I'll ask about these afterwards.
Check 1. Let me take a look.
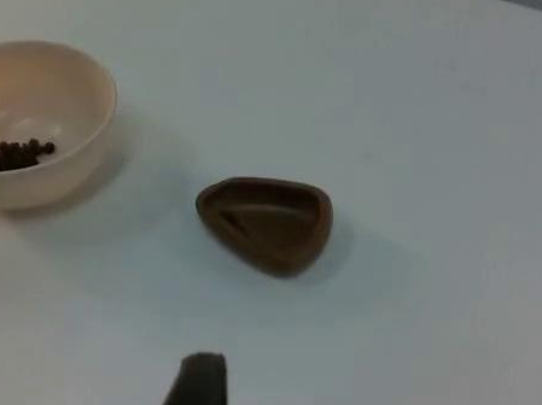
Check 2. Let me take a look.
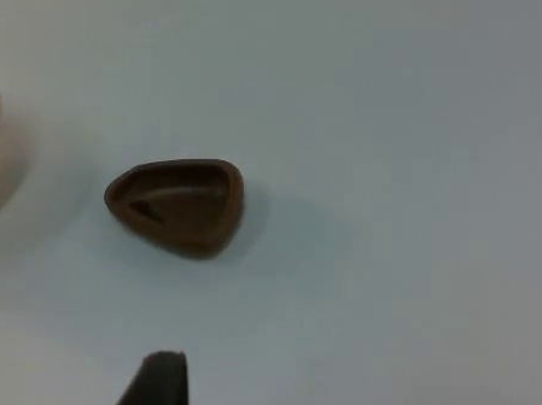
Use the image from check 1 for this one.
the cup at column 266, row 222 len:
9 cm
